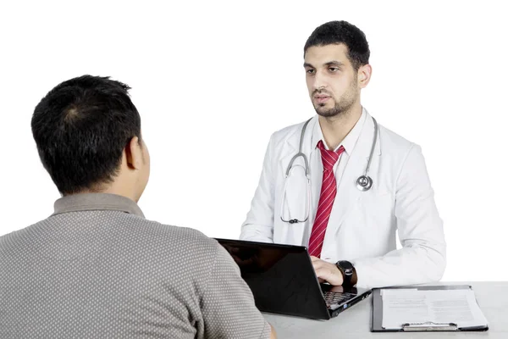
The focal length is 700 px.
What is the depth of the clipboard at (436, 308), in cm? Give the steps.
Edges: (371, 310), (480, 309)
True size ≈ 27.9 cm
Size in pixels = √((480 - 371)² + (310 - 309)²) = 109 px
Distance from the camera = focal length · true size / size in pixels = 700 · 27.9 / 109 = 179.2 cm
